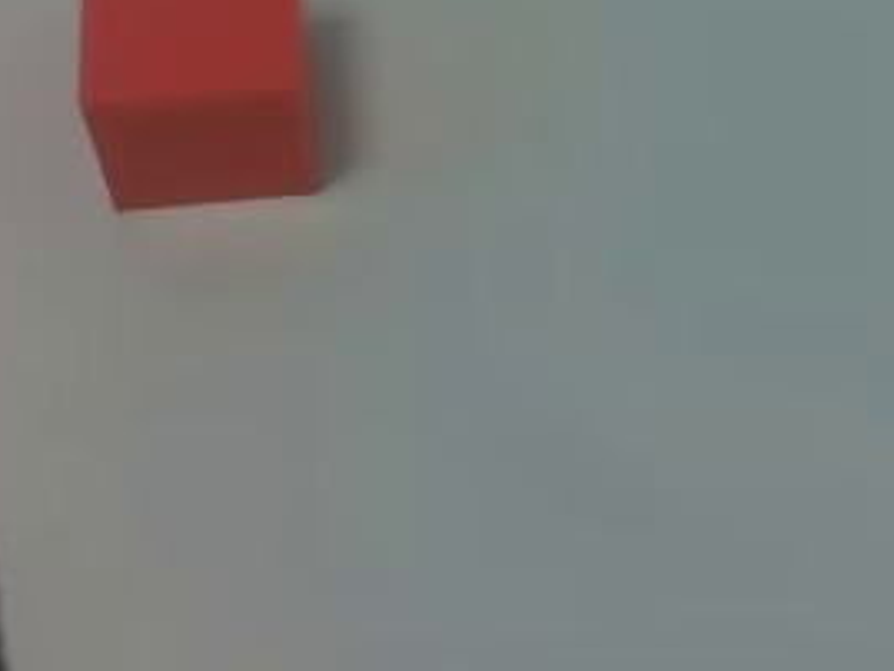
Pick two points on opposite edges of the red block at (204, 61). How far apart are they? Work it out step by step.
Physical span ≈ 4.0 cm
Edges: (81, 73), (303, 53)
Span in pixels = √((303 - 81)² + (73 - 53)²) = 223 px
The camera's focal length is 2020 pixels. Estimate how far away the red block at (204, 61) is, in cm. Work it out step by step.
Depth = focal length · physical span / span in pixels = 2020 · 4.0 / 223 = 36.2 cm
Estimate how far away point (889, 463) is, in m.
0.379
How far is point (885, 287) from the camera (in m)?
0.402
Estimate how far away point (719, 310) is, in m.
0.396
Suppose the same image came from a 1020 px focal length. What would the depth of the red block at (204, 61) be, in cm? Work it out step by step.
Depth = focal length · physical span / span in pixels = 1020 · 4.0 / 223 = 18.3 cm
